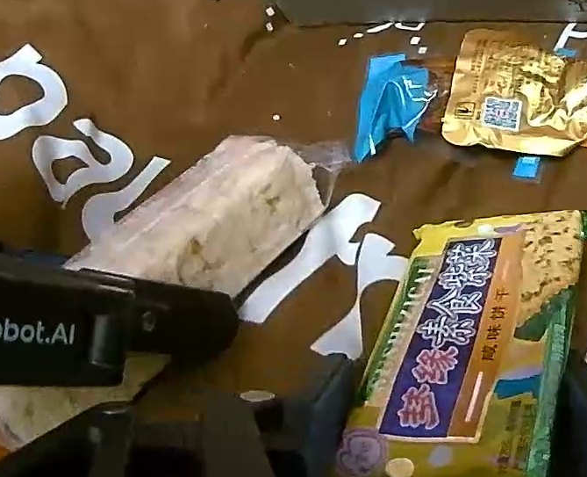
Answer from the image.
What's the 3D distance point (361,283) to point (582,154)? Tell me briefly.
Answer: distance from point (361,283) to point (582,154) is roughly 9.0 centimetres
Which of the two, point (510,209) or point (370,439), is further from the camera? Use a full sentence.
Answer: In terms of distance to the camera, between point (510,209) and point (370,439) the larger belongs to point (510,209).
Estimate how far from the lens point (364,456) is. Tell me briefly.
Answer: The depth of point (364,456) is 12.6 centimetres.
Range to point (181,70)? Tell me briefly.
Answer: Along the camera's viewing axis, point (181,70) is 32.3 centimetres out.
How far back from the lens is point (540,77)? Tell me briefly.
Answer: The distance between the lens and point (540,77) is 22.1 centimetres.
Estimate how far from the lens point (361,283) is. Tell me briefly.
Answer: Looking through the camera, point (361,283) is about 19.9 centimetres away.
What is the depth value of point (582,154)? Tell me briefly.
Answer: The range from the camera to point (582,154) is 21.0 centimetres.
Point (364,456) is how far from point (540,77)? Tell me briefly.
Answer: Point (540,77) and point (364,456) sit about 15.9 centimetres from each other.
